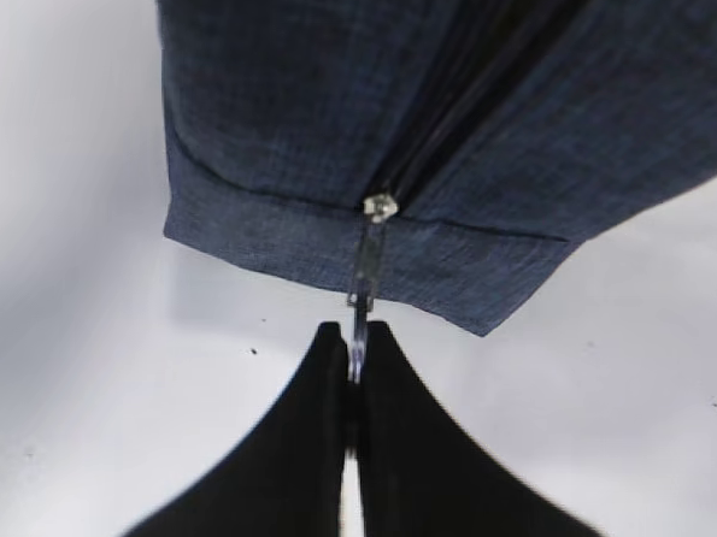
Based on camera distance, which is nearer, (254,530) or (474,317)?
(254,530)

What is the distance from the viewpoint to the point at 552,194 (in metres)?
0.111

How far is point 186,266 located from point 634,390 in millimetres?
170

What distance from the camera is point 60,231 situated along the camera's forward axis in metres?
0.205

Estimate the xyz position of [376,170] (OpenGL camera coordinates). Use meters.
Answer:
(0.003, 0.019, -0.111)

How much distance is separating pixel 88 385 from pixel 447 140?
0.152 m

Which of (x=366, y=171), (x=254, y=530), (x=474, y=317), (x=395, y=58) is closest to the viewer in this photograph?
(x=254, y=530)

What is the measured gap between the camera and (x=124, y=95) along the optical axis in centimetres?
22.1

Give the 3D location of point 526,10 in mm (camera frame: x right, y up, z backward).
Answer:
(22, 33, -75)

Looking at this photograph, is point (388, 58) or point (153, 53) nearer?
point (388, 58)

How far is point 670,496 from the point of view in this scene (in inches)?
8.53

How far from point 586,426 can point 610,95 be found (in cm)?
16.4

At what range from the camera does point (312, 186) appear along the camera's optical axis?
0.118 meters

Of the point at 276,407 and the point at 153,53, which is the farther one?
the point at 153,53

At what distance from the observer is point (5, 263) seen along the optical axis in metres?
0.200

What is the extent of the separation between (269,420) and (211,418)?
12.4 cm

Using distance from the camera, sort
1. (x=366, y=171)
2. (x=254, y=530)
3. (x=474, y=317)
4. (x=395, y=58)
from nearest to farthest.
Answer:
(x=254, y=530), (x=395, y=58), (x=366, y=171), (x=474, y=317)

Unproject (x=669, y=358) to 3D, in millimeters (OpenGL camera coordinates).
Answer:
(119, -34, -230)

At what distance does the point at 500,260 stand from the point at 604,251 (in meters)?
0.112

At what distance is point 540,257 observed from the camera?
0.460 feet

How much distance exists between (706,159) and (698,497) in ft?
0.562

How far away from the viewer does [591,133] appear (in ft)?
0.301

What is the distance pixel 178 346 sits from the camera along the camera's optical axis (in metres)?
0.202
